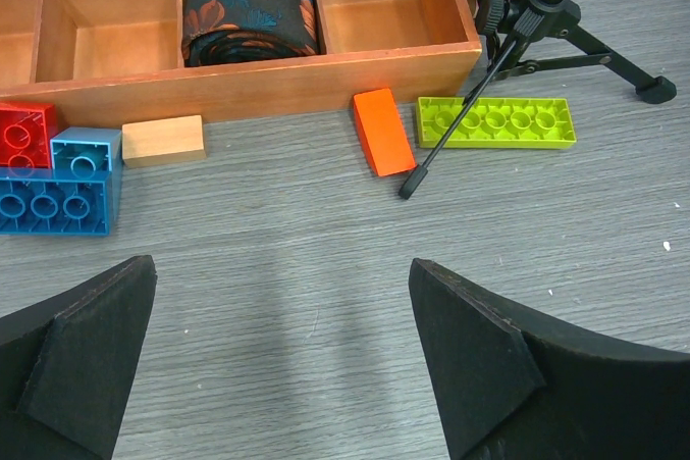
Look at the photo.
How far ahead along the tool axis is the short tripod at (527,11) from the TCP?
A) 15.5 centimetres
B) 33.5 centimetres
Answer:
A) 15.5 centimetres
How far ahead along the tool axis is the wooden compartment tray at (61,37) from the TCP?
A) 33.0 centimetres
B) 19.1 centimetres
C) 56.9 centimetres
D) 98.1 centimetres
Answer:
B) 19.1 centimetres
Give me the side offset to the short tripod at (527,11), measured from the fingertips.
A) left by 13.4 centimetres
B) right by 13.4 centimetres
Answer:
B) right by 13.4 centimetres
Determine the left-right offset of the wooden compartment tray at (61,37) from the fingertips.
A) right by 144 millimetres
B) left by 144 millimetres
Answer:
B) left by 144 millimetres
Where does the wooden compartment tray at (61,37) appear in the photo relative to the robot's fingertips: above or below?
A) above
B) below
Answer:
A) above
